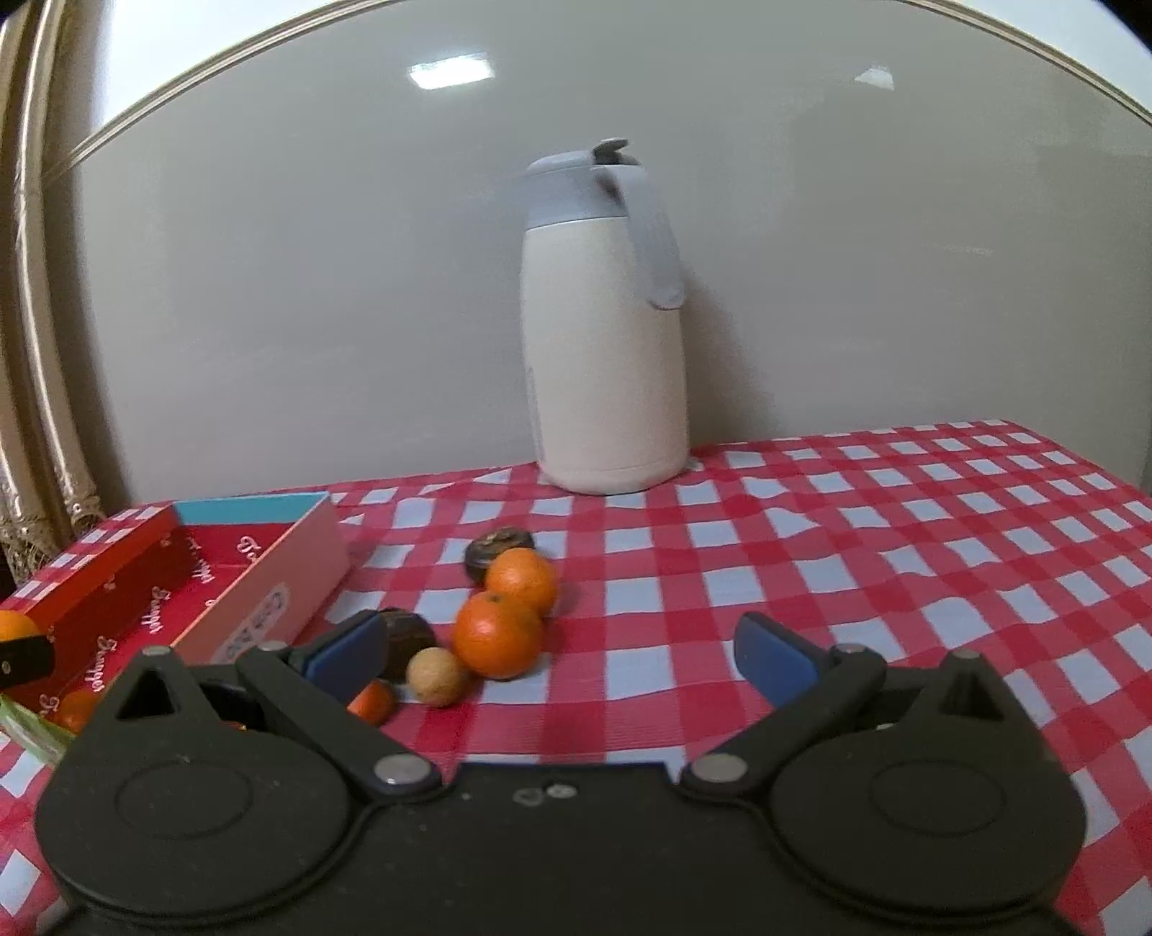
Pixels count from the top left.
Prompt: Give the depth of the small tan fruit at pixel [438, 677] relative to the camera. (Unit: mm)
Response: Looks like 217 mm.

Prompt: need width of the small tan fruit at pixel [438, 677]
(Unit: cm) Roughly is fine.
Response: About 3 cm across.

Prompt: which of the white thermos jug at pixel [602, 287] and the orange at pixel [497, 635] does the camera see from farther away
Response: The white thermos jug, it's more distant.

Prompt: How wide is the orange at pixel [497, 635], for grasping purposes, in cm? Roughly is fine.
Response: 4 cm

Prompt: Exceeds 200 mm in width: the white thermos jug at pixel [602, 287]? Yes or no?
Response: No.

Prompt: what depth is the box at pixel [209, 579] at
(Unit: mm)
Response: It's roughly 345 mm from the lens.

